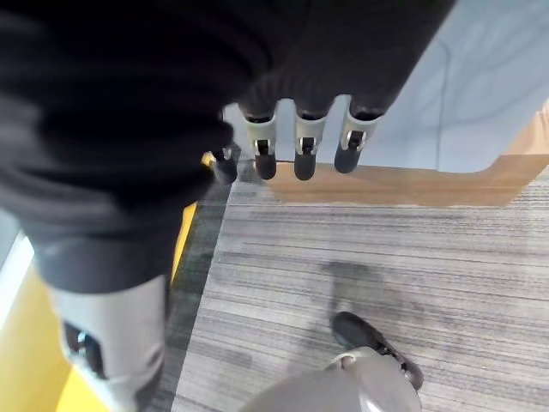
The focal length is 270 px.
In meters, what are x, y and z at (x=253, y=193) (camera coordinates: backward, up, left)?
(-0.760, 0.075, 0.019)

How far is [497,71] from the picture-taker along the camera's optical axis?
212 mm

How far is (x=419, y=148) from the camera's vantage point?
0.326 metres

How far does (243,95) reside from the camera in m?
0.076

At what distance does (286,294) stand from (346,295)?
0.134 meters

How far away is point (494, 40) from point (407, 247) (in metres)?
0.440

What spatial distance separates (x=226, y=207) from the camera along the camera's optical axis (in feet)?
2.546

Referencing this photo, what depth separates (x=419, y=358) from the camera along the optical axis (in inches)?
19.48

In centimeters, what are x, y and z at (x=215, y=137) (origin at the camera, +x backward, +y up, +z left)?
(-6.6, 2.0, 1.1)

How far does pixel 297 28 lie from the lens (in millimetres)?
60

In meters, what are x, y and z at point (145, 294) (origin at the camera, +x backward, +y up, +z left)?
(-0.063, -0.017, 0.027)

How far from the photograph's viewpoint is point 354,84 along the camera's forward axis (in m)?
0.083

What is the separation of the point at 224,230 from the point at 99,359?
2.269 ft

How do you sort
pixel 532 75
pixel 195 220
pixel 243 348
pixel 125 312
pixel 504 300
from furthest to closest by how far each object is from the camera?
1. pixel 195 220
2. pixel 243 348
3. pixel 504 300
4. pixel 532 75
5. pixel 125 312

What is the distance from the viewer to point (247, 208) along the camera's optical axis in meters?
0.750

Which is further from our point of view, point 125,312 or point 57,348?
point 57,348

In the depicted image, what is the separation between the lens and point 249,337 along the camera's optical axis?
0.622m

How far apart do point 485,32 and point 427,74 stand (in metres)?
0.046

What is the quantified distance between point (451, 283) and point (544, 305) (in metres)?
0.137

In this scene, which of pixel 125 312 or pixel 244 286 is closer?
pixel 125 312

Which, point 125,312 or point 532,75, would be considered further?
point 532,75

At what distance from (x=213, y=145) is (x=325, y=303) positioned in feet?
1.893

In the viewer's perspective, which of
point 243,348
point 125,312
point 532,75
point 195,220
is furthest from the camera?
point 195,220
